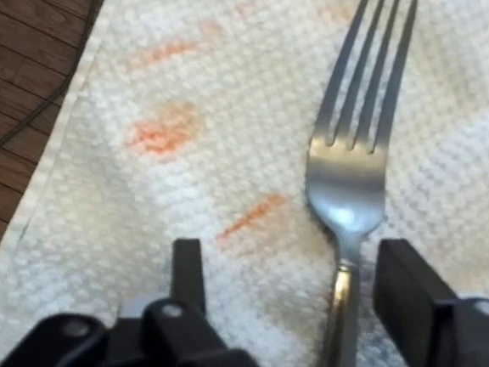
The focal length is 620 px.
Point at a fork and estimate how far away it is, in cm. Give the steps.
Pixel: (347, 153)
Opposite edges: (306, 191), (384, 203)
Size in the image = √((384 − 306)² + (203 − 191)²) = 79 px
Physical size ≈ 2.5 cm
Depth = focal length × physical size / size in the image = 620 × 2.5 / 79 = 19.6 cm
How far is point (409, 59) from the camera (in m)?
0.21
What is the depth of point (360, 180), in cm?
19.9
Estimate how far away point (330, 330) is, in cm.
18.7
